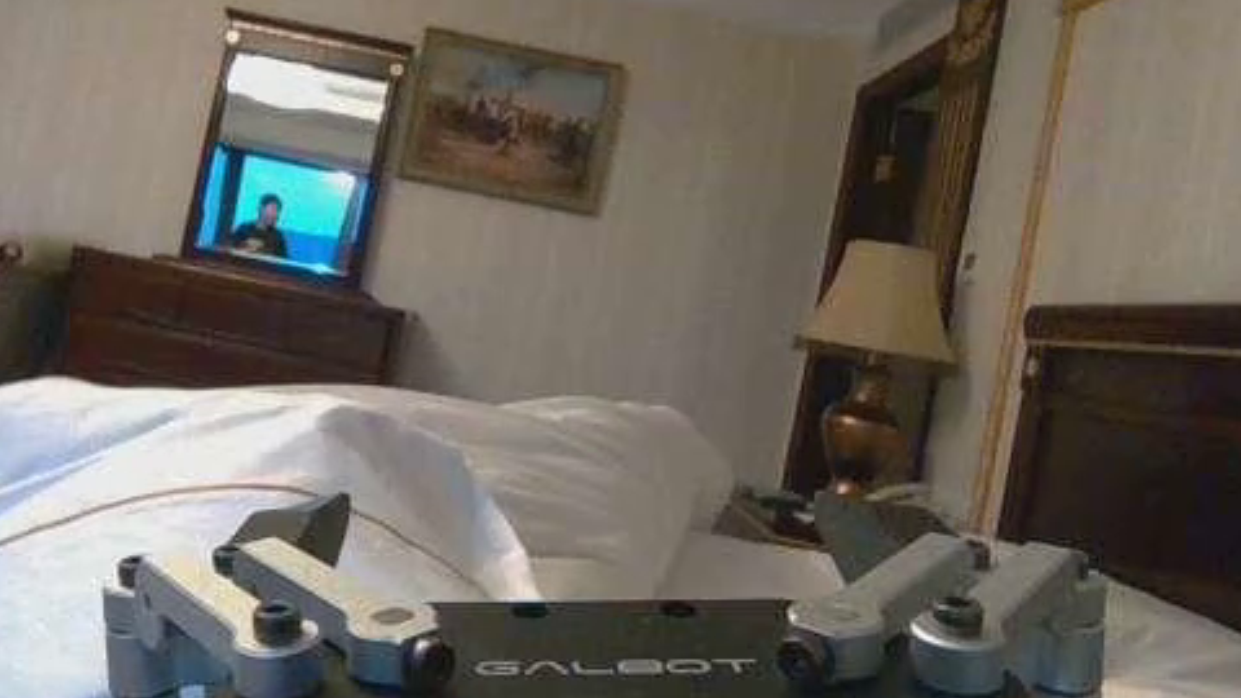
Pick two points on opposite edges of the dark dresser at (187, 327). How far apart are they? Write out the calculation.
True size ≈ 109.4 cm
Edge pixels: (68, 311), (391, 356)
Apparent size = √((391 - 68)² + (356 - 311)²) = 326 px
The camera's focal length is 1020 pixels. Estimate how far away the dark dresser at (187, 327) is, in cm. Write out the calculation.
Depth = focal length × true size / apparent size = 1020 × 109.4 / 326 = 342.3 cm
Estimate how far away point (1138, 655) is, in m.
1.37
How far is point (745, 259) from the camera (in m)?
3.98
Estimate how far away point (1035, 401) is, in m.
2.20
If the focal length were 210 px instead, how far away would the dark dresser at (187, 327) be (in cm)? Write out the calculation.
Depth = focal length × true size / apparent size = 210 × 109.4 / 326 = 70.5 cm
